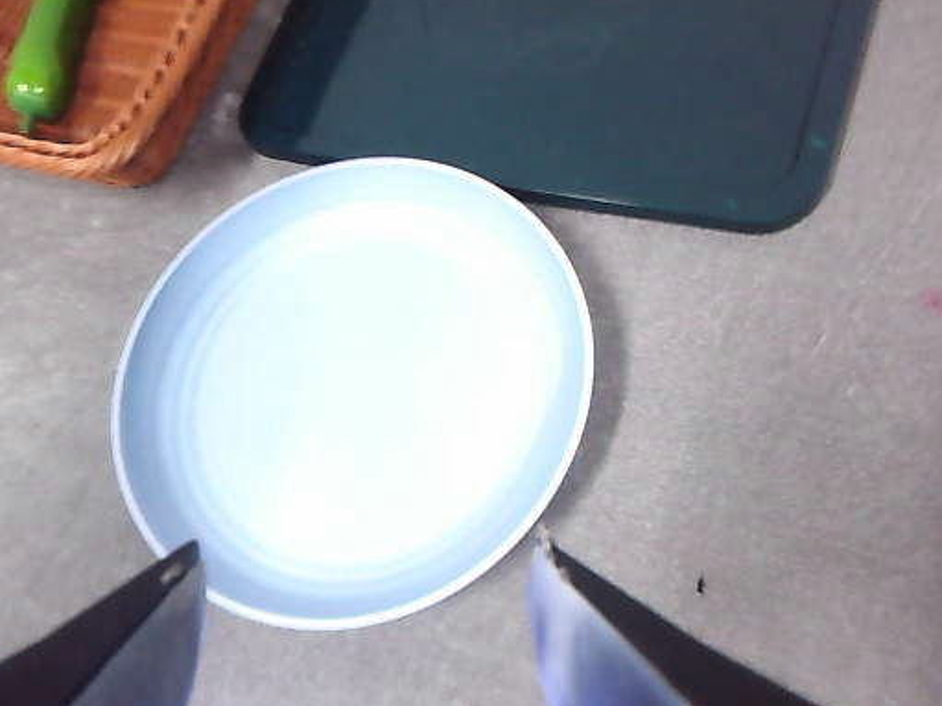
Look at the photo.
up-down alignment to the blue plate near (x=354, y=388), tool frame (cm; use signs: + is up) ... -4.9
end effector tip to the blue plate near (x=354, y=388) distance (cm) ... 23.1
